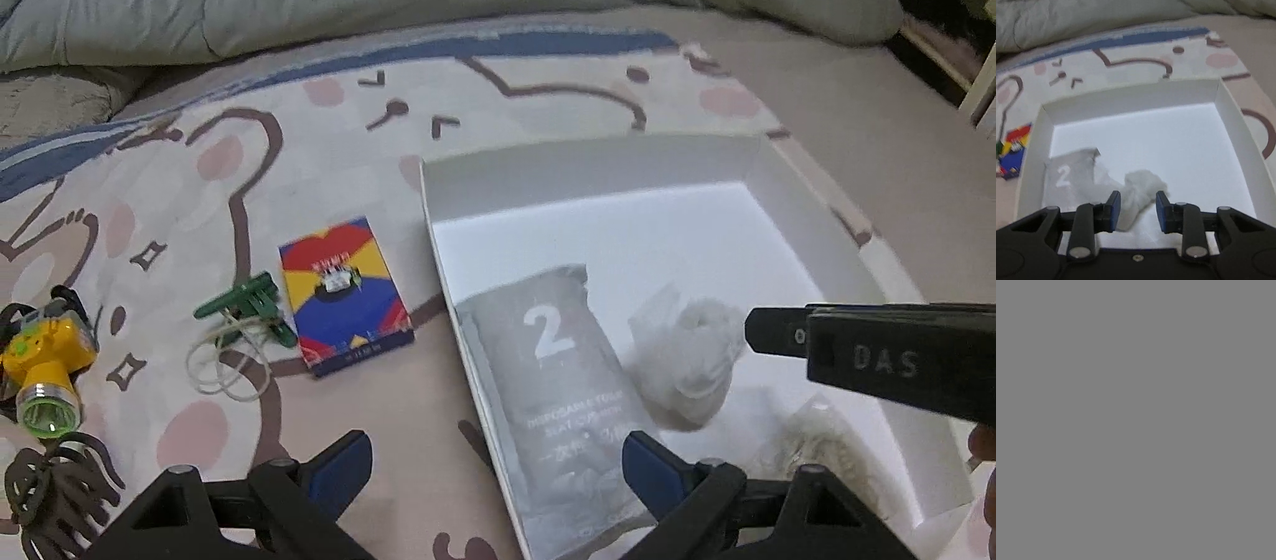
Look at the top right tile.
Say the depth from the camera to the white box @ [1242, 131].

~8.7 inches

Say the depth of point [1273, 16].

~19.6 inches

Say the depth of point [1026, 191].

~8.0 inches

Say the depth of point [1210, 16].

~20.2 inches

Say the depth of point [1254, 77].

~13.4 inches

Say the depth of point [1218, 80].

~10.2 inches

